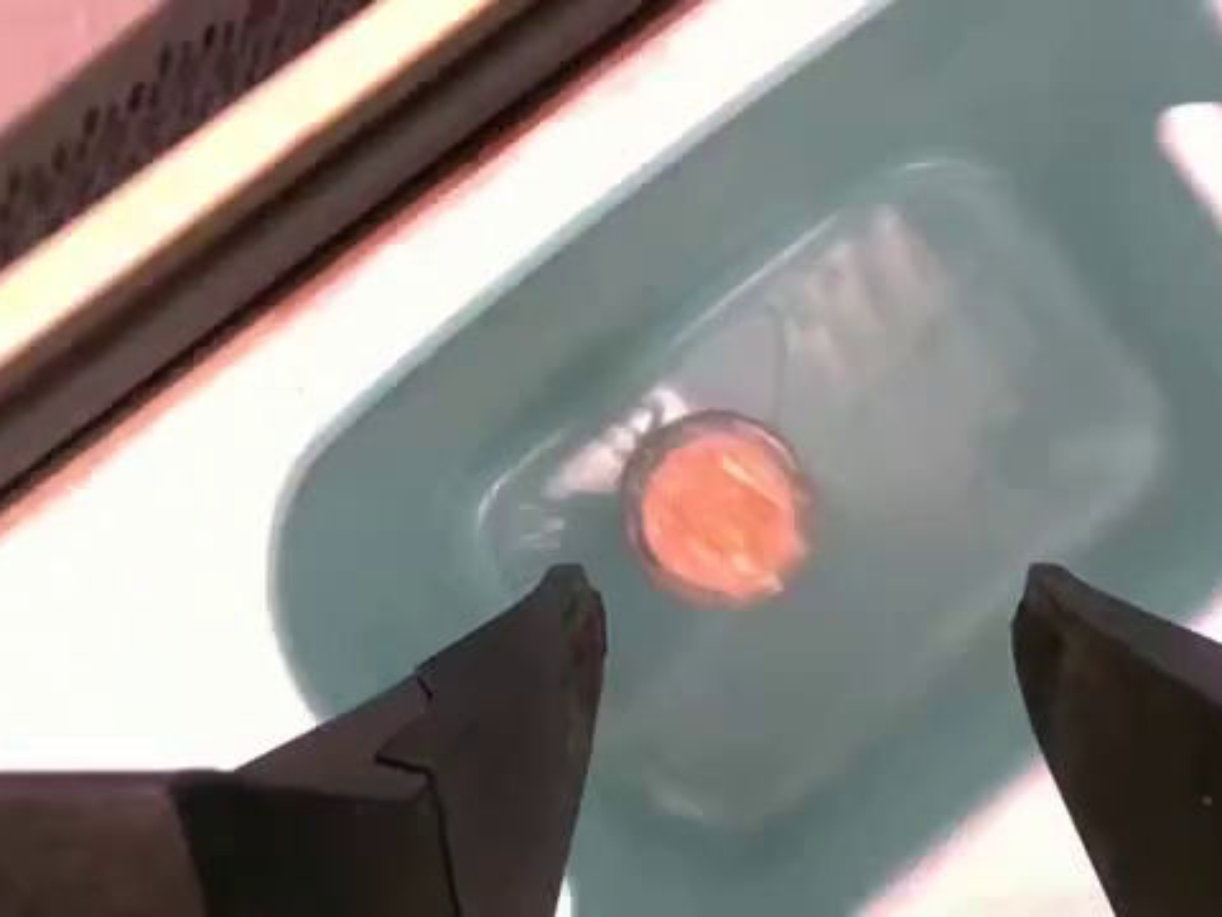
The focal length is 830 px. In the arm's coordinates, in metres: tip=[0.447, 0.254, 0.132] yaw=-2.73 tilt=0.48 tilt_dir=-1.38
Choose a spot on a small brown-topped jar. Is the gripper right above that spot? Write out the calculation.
Small brown-topped jar: at (724, 508)
Spot straight below the gripper: (760, 597)
Error right in the picture ≈ -0.007 m
Error up in the picture ≈ 0.016 m
Picture right, in the arm's axes = (cos(yaw), sin(yaw)) = (cos(-2.73), sin(-2.73)) = (-0.916, -0.400)
Picture up, in the arm's axes = (-sin(yaw), cos(yaw)) = (0.400, -0.916)
Move = error right × picture right + error up × picture up = -0.007 × (-0.916, -0.400) + 0.016 × (0.400, -0.916) = (0.013, -0.012) m
Goal = tip + move = (0.447, 0.254) + (0.013, -0.012) = (0.460, 0.242) m
Length of the move = √(0.013² + (-0.012)²) = 0.018 m
Lined up (within 0.02 m)? 0.018 < 0.02, so yes
